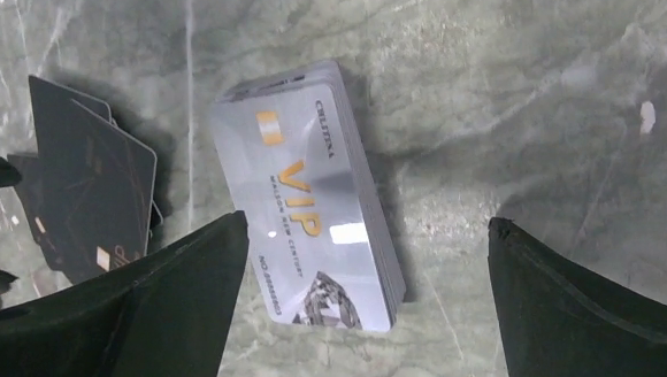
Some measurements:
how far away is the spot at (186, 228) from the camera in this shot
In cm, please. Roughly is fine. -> 23 cm
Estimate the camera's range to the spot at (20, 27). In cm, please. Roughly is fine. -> 24 cm
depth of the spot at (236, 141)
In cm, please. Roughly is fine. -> 18 cm
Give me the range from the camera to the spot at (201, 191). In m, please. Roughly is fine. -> 0.22 m
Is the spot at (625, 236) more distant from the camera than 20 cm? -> no
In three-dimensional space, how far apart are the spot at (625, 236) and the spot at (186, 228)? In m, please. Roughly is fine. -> 0.18 m
